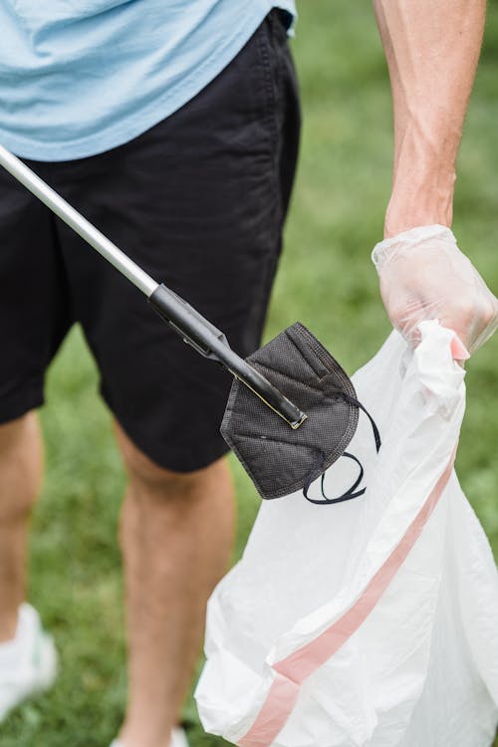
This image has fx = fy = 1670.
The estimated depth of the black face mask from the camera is 5 feet.
